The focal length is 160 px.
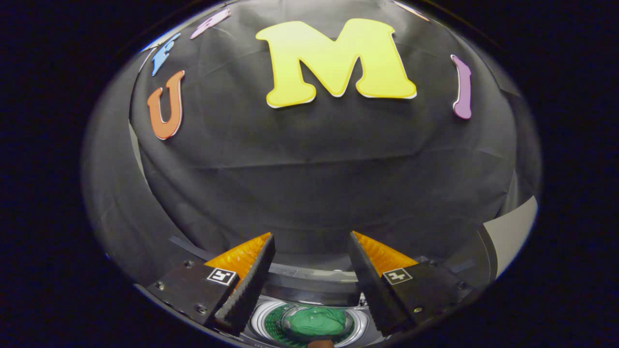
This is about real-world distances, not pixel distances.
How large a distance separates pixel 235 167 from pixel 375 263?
1.409 feet

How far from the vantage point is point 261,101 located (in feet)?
0.997

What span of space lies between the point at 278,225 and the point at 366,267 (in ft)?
1.502

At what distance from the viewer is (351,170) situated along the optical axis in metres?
0.381

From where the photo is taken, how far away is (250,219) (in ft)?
1.654

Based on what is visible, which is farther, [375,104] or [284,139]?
[284,139]

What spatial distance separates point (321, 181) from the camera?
0.405 metres

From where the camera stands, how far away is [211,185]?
17.90 inches

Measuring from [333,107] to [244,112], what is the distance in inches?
8.28

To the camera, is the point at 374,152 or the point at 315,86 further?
the point at 374,152

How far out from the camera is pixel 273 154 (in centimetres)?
37.7

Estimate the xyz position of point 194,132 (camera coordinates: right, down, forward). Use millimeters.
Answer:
(-373, -158, 359)

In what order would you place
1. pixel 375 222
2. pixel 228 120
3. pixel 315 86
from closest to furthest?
pixel 315 86, pixel 228 120, pixel 375 222

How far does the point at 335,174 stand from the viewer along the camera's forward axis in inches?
15.38

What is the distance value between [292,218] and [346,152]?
0.291m

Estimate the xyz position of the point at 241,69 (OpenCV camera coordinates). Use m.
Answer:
(-0.177, -0.297, 0.253)

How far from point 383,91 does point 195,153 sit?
57.2 centimetres

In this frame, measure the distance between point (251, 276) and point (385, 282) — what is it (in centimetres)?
8.0

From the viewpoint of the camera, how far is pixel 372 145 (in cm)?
34.1

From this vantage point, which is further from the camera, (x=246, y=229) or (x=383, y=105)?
(x=246, y=229)

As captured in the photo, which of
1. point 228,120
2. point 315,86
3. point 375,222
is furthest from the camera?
point 375,222

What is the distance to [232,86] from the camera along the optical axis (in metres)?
0.283

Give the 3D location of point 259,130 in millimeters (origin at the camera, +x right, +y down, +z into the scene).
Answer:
(-130, -127, 345)
